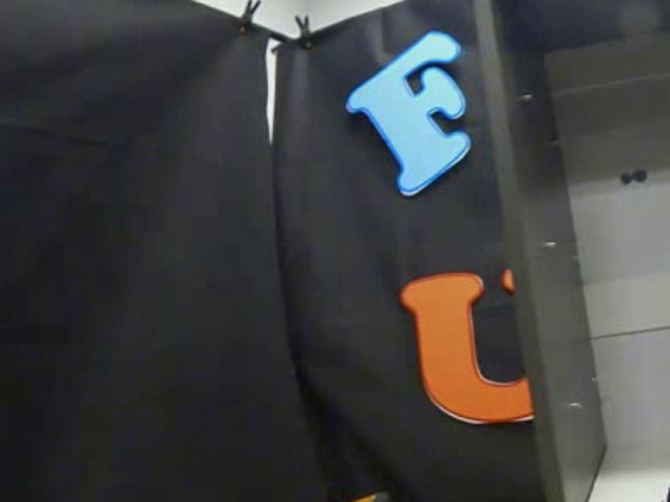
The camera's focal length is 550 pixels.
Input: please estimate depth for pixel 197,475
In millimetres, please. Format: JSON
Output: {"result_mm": 861}
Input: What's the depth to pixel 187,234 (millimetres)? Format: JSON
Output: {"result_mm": 977}
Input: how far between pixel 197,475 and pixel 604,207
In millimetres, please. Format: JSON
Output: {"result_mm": 814}
